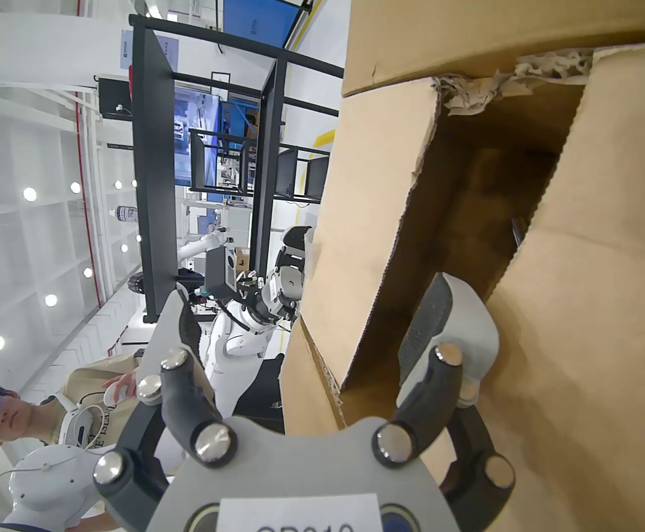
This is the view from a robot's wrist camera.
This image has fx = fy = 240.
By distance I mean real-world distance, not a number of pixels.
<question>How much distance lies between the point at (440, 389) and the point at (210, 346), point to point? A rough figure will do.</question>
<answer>About 47 cm, straight-line.</answer>
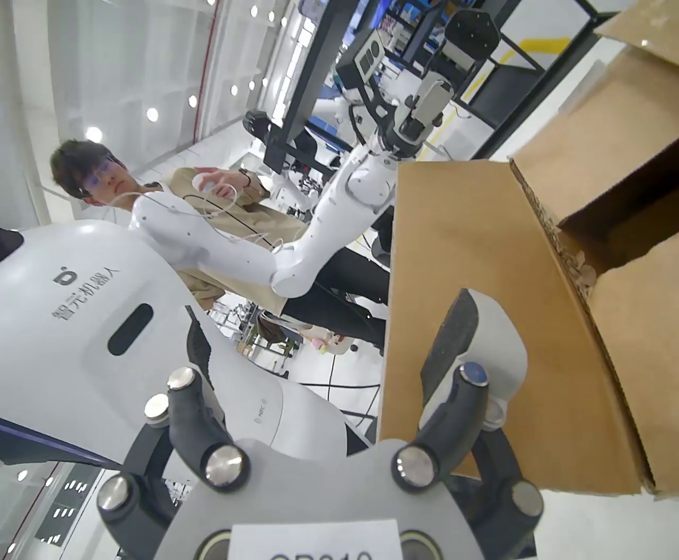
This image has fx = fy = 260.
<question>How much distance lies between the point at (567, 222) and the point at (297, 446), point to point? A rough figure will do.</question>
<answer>About 44 cm, straight-line.</answer>
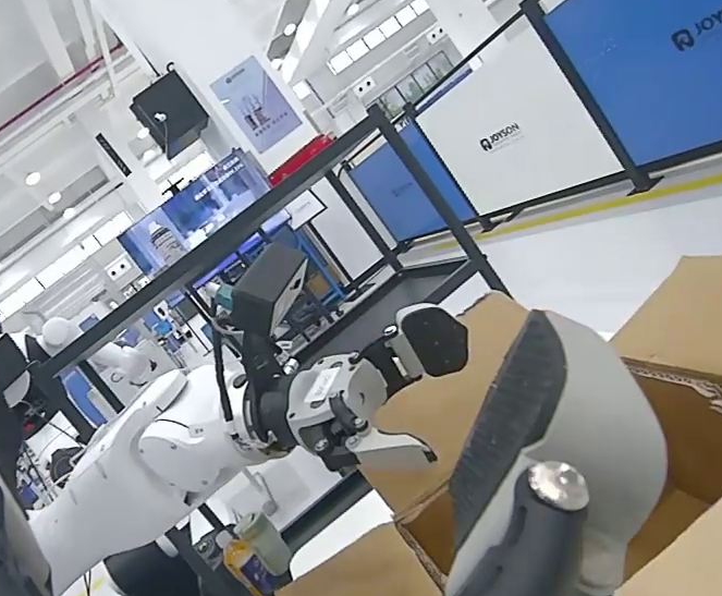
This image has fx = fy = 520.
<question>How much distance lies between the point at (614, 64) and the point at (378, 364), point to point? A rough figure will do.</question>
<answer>About 291 cm, straight-line.</answer>
